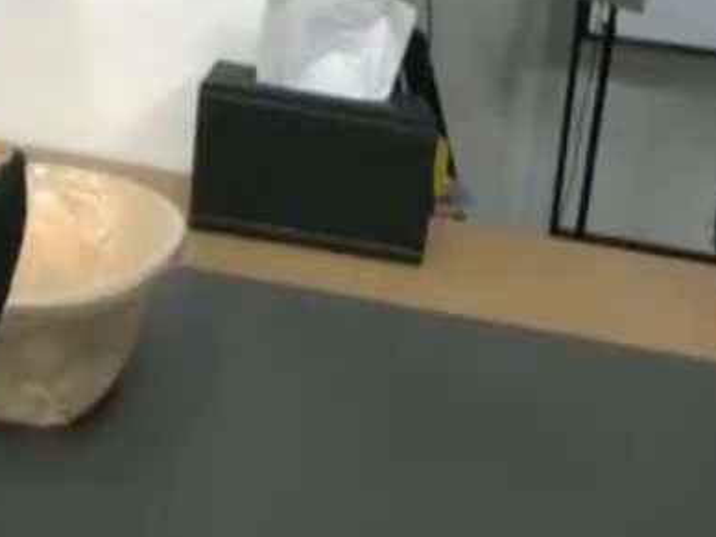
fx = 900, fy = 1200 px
A string stretched from the point at (10, 41) to the point at (657, 292) would measure 63 centimetres.
The camera is separated from the point at (560, 405) by 57 centimetres.
The point at (436, 512) appears at a camera distance of 45 centimetres.
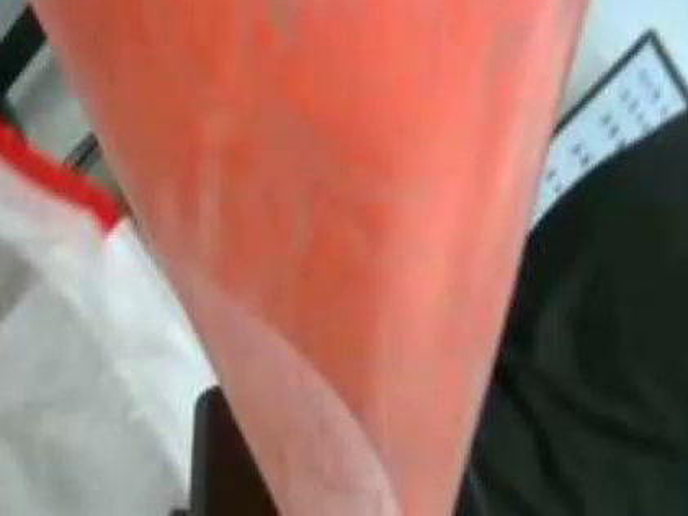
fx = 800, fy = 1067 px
A string stretched from the point at (584, 386) to the point at (656, 291) would measure 9 centimetres.
The camera is separated from the point at (647, 33) by 219 centimetres.
The point at (495, 458) appears at a camera distance of 80 centimetres.
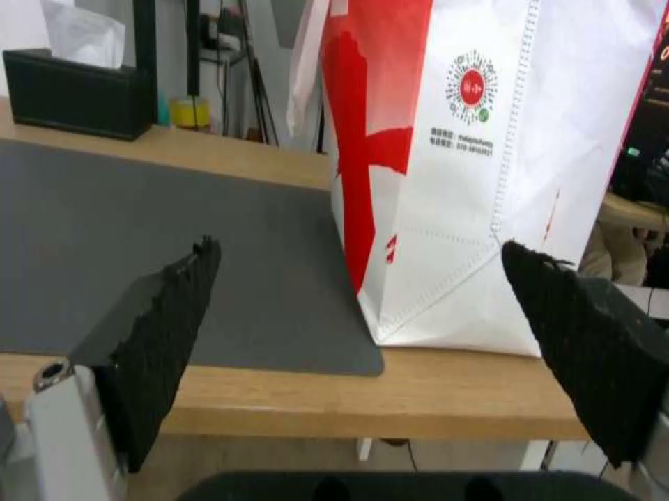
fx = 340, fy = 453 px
A string stretched from the point at (370, 152) to the takeout bag at pixel (488, 181) would measure 10 centimetres.
The camera is separated from the table at pixel (390, 401) by 30 centimetres.
The black tissue box at pixel (76, 94) appears at a camera distance of 62 centimetres.
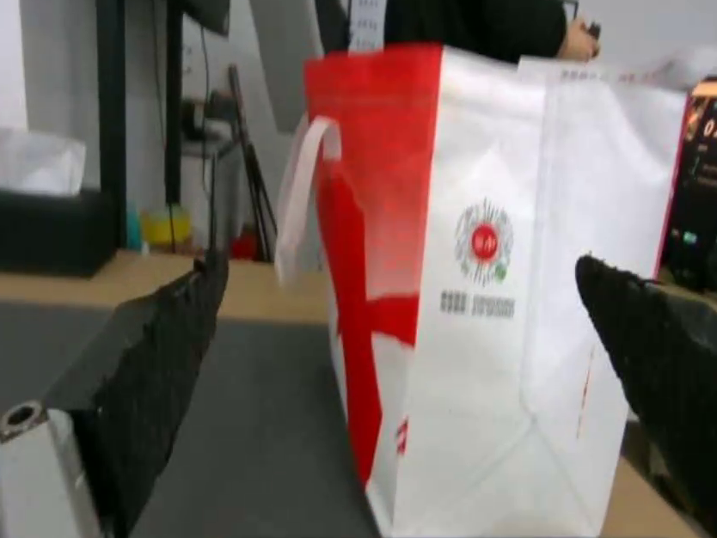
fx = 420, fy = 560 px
A string stretched from the takeout bag at pixel (481, 285) to the point at (264, 135) would measure 263 centimetres.
The camera is separated from the takeout bag at pixel (481, 285) by 28 centimetres.
The point at (298, 355) appears at a camera distance of 57 centimetres.
